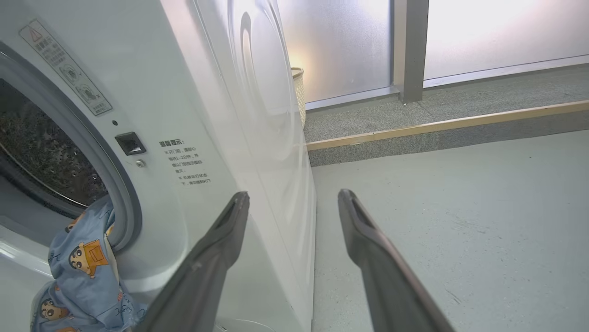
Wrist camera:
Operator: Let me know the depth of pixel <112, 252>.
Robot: approx. 0.32 meters
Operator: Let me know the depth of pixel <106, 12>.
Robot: approx. 0.14 meters
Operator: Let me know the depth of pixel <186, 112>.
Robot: approx. 0.17 meters
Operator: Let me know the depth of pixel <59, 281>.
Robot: approx. 0.32 meters
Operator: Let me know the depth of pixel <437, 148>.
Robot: approx. 0.89 meters
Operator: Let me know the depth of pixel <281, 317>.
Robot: approx. 0.36 meters
